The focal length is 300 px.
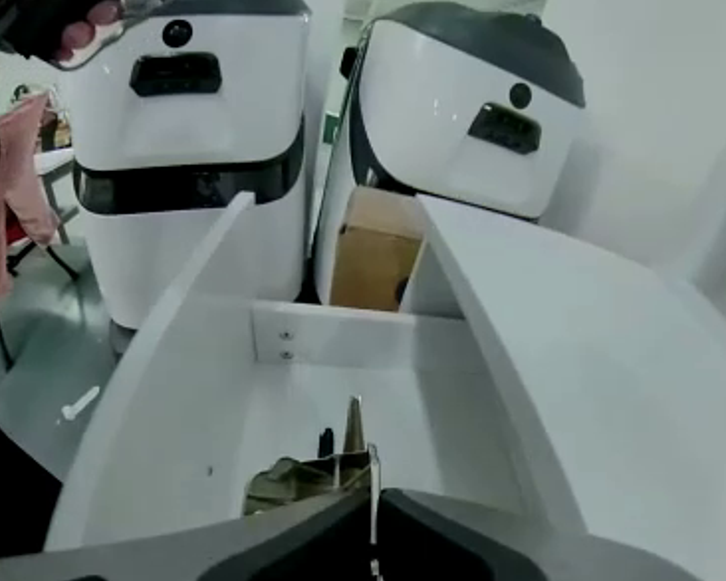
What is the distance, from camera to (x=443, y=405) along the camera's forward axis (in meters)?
0.32

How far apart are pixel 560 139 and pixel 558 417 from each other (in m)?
0.78

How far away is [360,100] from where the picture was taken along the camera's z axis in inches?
27.19

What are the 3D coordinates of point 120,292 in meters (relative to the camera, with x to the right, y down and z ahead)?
(-0.619, -0.016, 0.651)

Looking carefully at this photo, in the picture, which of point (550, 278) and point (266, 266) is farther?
point (266, 266)

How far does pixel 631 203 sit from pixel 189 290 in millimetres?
910

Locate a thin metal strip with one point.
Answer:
(356,427)

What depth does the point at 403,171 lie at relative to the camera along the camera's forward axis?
634mm

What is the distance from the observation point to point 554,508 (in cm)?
7.0

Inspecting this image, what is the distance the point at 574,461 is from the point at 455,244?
15.0cm

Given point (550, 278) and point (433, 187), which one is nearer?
point (550, 278)

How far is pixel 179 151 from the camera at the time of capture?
0.53 meters

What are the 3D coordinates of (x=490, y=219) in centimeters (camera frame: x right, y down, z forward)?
(12.2, -7.1, 27.4)

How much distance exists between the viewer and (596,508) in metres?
0.07

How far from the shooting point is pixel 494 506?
0.23 m

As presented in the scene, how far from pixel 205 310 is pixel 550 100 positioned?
770mm

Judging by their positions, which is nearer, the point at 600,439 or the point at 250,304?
the point at 600,439

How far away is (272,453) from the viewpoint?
0.24 meters

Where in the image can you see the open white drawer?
(183, 377)
